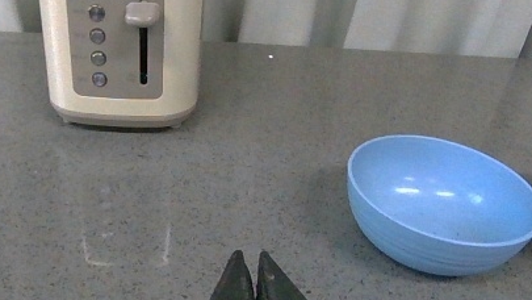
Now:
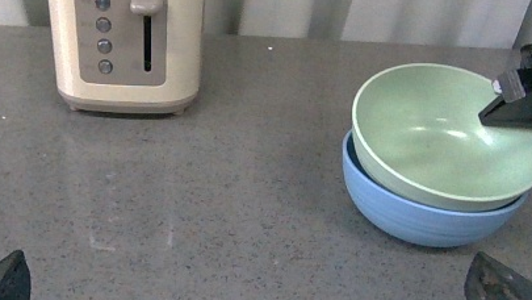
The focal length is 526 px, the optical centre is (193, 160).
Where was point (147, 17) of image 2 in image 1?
[143, 29]
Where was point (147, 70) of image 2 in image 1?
[143, 83]
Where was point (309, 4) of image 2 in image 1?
[311, 11]
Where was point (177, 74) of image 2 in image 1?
[175, 87]
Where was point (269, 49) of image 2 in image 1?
[270, 57]
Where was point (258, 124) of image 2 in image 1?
[258, 138]
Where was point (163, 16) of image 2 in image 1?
[160, 27]
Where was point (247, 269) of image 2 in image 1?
hidden
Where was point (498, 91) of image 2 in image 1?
moved
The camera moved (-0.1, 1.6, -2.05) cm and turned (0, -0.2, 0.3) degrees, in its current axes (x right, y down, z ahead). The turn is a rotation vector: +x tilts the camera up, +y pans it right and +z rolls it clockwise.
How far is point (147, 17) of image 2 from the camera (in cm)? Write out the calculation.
In image 1: (143, 29)
Lens distortion: small
Corrected for the turn = (143, 29) rotated by (0, 0.2, -0.3) degrees = (144, 29)
Shift in y = 29 - 17 = 12 px
Pixels from centre = 29 - 160 = -131 px
Depth = (focal length * move down - pixels from centre * move ahead) / shift = (526 * 1.6 - (-131) * (-2.05)) / 12 = (841.6 - 268.55) / 12 = 573.05 / 12 = 47.8 cm
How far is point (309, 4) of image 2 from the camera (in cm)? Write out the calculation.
In image 1: (311, 11)
Lens distortion: small
Corrected for the turn = (311, 11) rotated by (0, 0.2, -0.3) degrees = (312, 10)
Shift in y = 10 - 4 = 6 px, too small to triangulate
Estimated depth: about 75.0 cm
